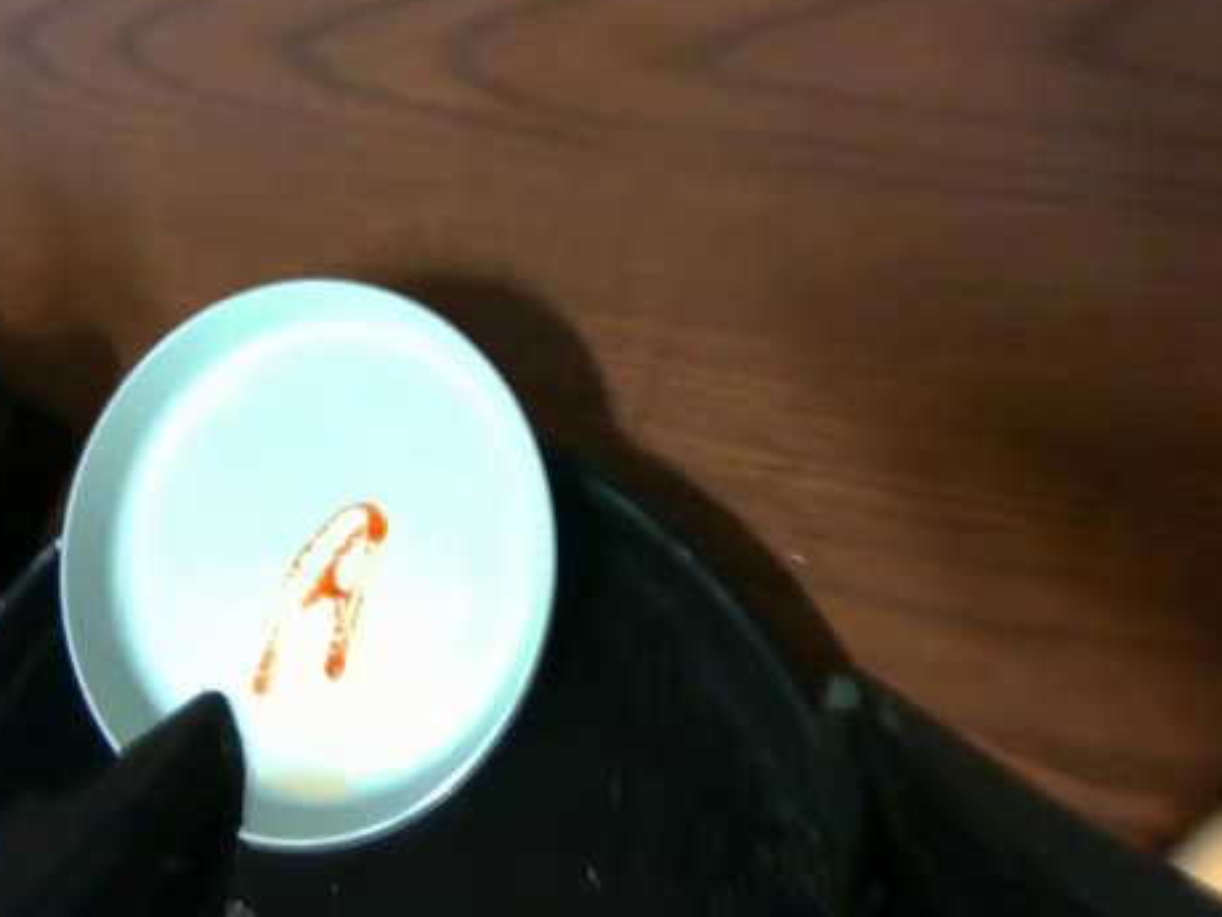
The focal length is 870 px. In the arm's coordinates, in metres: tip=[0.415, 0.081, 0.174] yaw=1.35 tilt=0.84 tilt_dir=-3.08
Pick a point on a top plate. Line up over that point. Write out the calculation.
Top plate: at (312, 407)
Spot straight below the gripper: (690, 764)
Error right in the picture ≈ -0.119 m
Error up in the picture ≈ 0.116 m
Picture right, in the arm's axes = (cos(yaw), sin(yaw)) = (cos(1.35), sin(1.35)) = (0.219, 0.976)
Picture up, in the arm's axes = (-sin(yaw), cos(yaw)) = (-0.976, 0.219)
Move = error right × picture right + error up × picture up = -0.119 × (0.219, 0.976) + 0.116 × (-0.976, 0.219) = (-0.139, -0.091) m
Target = tip + move = (0.415, 0.081) + (-0.139, -0.091) = (0.276, -0.010) m
Distance to move = √((-0.139)² + (-0.091)²) = 0.166 m
Lined up to begin with (within 0.02 m)? 0.166 ≥ 0.02, so no
